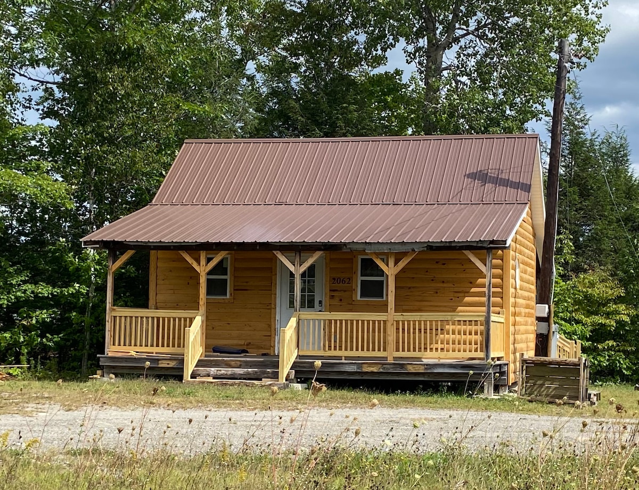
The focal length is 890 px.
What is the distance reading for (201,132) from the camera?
30.6 m

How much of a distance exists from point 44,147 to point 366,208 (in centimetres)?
1018

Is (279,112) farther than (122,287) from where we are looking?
Yes

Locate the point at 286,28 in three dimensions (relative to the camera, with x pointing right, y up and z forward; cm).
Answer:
(-139, 908, 3722)

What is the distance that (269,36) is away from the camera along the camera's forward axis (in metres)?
37.2

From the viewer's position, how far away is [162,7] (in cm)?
2755

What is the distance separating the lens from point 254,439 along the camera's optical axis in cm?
993

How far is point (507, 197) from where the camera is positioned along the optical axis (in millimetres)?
19609

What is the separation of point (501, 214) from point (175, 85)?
14926 millimetres

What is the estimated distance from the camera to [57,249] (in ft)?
75.4

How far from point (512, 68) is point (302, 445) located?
86.9 ft

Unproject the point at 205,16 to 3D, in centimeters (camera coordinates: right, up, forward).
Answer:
(-465, 930, 3616)

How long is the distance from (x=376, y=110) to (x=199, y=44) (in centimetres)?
819

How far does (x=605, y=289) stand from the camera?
27422 millimetres

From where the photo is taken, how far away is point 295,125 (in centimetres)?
3559

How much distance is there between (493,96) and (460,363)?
1926 cm

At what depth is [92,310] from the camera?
23312 millimetres

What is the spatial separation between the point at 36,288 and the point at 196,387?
7.35 metres

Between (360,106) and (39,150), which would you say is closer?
(39,150)

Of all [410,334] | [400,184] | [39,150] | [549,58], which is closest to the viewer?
[410,334]

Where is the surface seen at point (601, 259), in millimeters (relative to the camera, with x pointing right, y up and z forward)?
(12005, -635, 37812)

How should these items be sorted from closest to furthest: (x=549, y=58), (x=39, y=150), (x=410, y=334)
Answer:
(x=410, y=334) → (x=39, y=150) → (x=549, y=58)
